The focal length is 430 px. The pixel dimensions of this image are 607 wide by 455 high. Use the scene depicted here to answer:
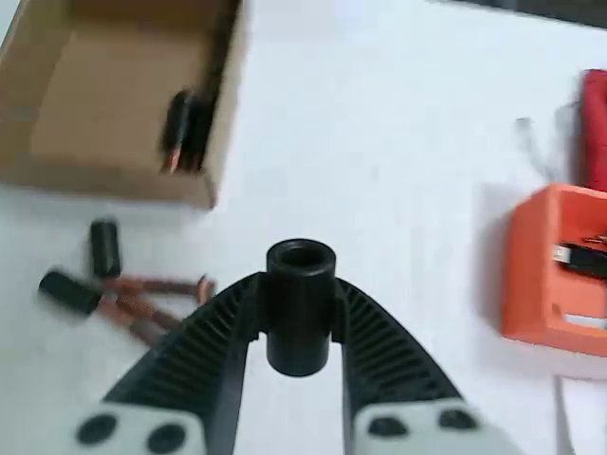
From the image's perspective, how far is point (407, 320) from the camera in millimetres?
295

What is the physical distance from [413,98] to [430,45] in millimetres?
57

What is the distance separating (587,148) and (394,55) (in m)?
0.173

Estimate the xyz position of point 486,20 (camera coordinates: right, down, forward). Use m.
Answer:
(0.157, -0.187, 0.387)

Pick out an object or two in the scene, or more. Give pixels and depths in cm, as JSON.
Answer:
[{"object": "black sleeve", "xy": [301, 333], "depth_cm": 13.1}]

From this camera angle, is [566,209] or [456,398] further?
[566,209]

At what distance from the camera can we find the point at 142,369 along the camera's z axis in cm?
9.3

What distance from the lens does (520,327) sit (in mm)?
276

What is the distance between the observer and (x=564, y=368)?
29.2 cm

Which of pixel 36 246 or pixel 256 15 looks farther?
pixel 256 15

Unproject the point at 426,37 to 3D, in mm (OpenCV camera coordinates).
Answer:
(100, -167, 376)

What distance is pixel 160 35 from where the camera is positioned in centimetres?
35.1

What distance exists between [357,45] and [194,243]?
8.56 inches

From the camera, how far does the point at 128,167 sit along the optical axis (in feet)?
0.857

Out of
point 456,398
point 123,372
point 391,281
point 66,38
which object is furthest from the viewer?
point 66,38

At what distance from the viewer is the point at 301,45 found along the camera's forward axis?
1.192ft

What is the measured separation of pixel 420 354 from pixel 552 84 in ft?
1.188

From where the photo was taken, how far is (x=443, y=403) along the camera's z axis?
0.272ft
